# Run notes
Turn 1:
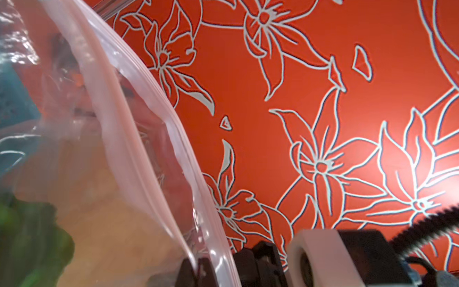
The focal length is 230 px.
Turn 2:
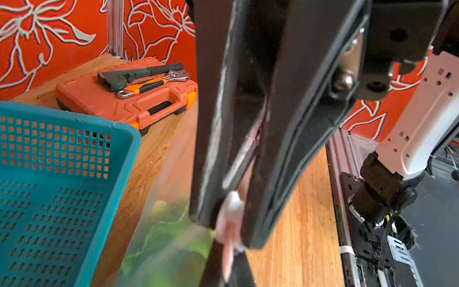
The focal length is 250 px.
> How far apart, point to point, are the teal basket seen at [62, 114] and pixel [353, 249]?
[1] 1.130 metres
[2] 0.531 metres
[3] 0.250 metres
2
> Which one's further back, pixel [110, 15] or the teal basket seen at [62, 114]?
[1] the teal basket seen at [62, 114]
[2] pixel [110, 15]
2
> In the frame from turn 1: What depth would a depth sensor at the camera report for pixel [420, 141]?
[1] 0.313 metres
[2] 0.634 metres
2
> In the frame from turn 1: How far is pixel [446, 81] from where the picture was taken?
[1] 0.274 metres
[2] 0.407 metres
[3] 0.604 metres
3
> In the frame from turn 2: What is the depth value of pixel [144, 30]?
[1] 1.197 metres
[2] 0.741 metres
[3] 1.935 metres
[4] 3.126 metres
2
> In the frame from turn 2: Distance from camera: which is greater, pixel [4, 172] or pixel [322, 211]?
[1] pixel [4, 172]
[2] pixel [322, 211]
2
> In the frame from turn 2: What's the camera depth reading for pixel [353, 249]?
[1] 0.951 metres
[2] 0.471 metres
2
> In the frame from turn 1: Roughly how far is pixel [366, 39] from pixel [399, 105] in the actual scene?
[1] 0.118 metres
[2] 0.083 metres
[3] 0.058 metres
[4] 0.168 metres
4
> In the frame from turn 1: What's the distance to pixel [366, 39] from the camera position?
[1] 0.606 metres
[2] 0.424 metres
1
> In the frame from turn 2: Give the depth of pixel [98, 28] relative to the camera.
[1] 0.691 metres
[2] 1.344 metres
1
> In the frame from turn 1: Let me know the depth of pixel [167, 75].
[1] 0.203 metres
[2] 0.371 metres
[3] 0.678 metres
3
